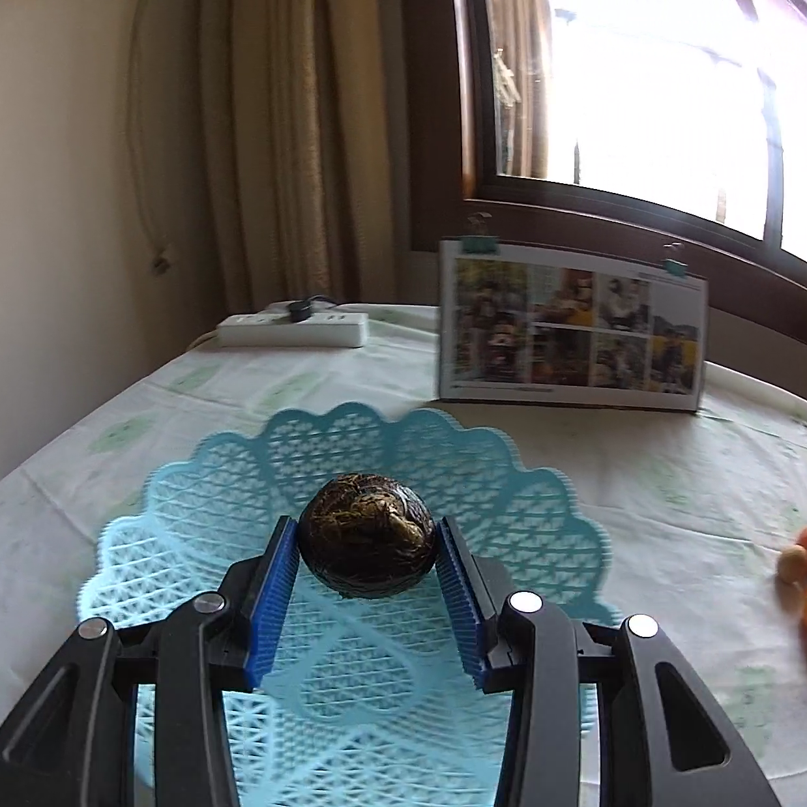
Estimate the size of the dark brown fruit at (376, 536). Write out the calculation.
Real span ≈ 4.0 cm
Opposite edges: (297, 536), (435, 536)
Span in the image = 435 - 297 = 138 px
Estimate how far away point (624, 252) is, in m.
0.575
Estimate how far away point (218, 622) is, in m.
0.071
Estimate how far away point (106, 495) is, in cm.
25.0
